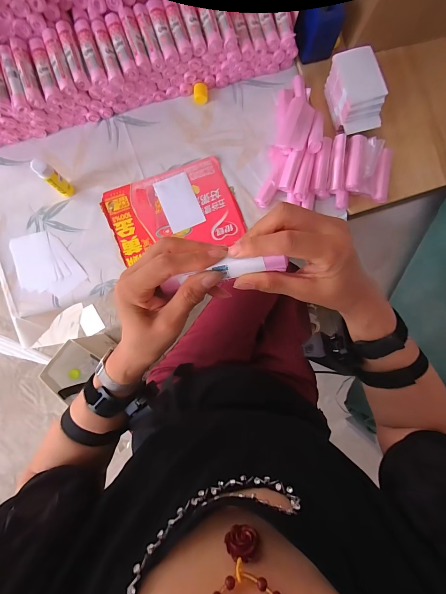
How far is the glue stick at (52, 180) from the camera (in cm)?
55.1
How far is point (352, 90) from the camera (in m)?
0.560
